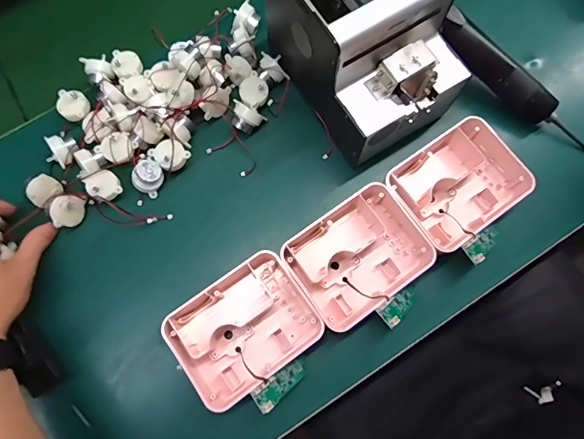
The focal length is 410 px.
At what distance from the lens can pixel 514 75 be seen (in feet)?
1.41

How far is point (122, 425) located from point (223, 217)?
22.6cm

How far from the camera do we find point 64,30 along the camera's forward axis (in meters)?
0.63

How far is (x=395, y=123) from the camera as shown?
0.39 metres

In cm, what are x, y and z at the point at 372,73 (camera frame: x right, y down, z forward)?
(7.7, -13.9, 39.0)

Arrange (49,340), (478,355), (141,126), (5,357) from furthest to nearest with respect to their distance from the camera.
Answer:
(478,355)
(141,126)
(49,340)
(5,357)

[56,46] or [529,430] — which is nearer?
[529,430]

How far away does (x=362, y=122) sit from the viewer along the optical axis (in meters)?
0.38

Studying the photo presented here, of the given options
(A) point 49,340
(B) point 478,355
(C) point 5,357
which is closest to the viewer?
(C) point 5,357

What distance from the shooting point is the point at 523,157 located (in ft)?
1.58

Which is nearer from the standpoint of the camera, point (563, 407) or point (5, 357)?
point (5, 357)

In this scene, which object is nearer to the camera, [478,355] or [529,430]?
[529,430]

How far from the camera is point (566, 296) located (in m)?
0.51

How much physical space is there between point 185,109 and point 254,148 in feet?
0.28

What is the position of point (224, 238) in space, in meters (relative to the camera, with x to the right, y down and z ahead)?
(-0.075, 0.021, 0.454)

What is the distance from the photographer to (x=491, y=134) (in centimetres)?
42.4

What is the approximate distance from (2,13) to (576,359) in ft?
2.89

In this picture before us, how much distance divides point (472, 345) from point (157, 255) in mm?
392

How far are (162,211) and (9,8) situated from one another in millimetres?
417

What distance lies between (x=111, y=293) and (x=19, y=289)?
0.08 meters

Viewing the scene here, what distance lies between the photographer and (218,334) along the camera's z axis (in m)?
0.41

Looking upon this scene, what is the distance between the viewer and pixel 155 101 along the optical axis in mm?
447

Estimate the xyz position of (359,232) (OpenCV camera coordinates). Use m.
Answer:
(0.071, 0.014, 0.431)
